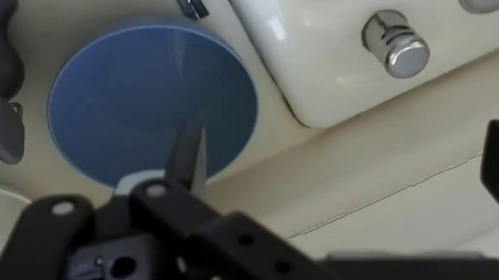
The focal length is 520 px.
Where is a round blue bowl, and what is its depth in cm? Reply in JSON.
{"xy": [158, 76], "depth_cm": 46.5}
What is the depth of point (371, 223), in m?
0.498
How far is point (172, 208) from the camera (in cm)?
10.9
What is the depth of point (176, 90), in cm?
47.6
